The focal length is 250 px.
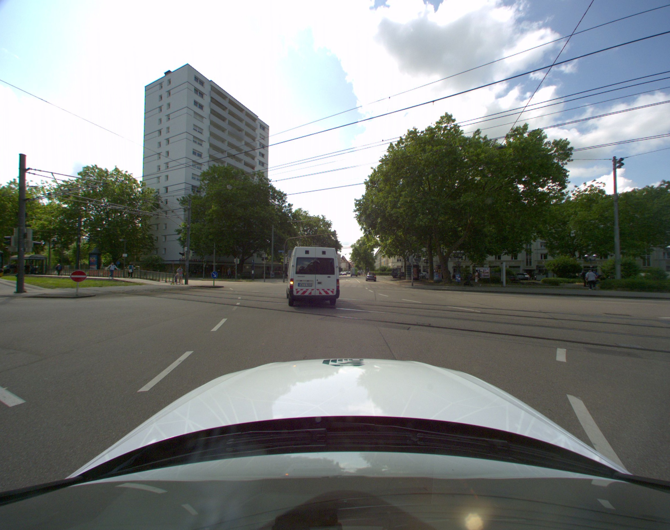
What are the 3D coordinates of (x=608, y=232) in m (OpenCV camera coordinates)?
(42.89, -4.83, 40.04)

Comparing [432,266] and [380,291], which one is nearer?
[380,291]

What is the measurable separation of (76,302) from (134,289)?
7.51 metres

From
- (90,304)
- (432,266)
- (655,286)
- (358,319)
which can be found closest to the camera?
(358,319)

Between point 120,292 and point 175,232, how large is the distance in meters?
39.0

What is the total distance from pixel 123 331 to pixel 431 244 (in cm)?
4391

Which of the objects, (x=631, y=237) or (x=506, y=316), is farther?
(x=631, y=237)

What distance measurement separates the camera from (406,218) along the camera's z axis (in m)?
24.9

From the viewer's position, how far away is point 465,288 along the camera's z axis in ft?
73.3

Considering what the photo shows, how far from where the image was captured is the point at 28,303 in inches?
428

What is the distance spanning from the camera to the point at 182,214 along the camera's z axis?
53.9m

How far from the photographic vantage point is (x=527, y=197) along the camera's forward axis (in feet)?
73.5

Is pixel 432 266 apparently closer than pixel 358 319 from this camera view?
No

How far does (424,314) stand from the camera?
8173mm

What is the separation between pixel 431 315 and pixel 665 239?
7061 centimetres

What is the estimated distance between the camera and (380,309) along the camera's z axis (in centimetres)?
912

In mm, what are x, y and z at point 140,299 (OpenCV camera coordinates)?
(-9675, 1709, 12186)

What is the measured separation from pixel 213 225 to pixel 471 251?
1709 inches

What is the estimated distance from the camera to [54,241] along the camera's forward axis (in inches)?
1781

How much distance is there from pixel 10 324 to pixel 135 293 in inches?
316

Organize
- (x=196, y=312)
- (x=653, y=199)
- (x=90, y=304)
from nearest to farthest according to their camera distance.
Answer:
(x=196, y=312), (x=90, y=304), (x=653, y=199)

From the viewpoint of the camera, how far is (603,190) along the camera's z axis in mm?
42510

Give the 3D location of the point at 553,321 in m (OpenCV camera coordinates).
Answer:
(6.06, 1.62, 7.12)
